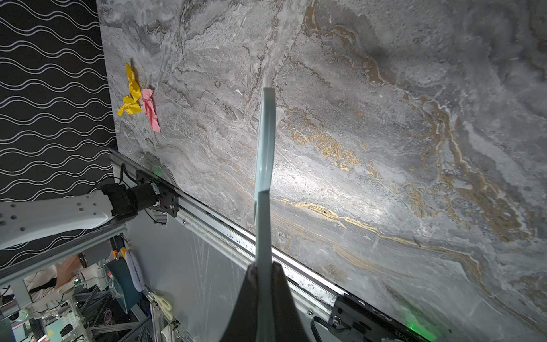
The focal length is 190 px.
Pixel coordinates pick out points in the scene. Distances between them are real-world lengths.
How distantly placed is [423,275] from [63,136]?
35.40 inches

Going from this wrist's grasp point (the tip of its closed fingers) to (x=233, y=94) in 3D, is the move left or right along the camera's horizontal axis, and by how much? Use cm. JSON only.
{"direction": "left", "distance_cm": 5.1}

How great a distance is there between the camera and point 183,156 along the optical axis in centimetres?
44.9

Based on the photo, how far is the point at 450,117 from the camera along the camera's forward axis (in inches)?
7.33

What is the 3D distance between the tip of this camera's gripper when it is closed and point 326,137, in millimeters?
203

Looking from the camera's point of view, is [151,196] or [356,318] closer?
[356,318]

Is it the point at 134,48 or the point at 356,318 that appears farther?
the point at 134,48

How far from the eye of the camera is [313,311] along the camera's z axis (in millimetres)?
332

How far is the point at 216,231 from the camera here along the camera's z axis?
447 millimetres

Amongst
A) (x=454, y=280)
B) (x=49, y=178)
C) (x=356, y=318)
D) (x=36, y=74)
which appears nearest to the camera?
(x=454, y=280)

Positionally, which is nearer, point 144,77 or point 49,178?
point 144,77

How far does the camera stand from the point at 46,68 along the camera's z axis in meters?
0.519

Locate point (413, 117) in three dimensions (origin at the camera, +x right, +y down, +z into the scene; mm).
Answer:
(158, -49, 202)

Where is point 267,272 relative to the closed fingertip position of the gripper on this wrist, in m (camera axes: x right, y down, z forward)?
(0.003, -0.006, -0.009)

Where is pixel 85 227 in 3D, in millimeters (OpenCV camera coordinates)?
(-355, 113, 381)

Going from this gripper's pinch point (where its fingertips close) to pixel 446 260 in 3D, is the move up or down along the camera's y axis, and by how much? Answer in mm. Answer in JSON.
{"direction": "down", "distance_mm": 47}

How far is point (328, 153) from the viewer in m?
0.260

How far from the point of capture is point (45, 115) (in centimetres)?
53.9

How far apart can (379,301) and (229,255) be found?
28.6cm

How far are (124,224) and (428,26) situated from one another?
3.204 ft

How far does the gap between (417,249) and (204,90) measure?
39.7 centimetres

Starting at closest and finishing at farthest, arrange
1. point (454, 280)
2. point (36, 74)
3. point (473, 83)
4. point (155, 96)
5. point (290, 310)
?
point (290, 310) < point (473, 83) < point (454, 280) < point (155, 96) < point (36, 74)

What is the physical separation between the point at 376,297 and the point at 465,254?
12.1 centimetres

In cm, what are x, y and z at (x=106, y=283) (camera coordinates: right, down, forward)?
(-93.6, 65.5, 114.3)

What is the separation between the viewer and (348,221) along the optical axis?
0.266 meters

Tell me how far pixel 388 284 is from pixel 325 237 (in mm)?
93

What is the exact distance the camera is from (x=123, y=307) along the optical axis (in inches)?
32.17
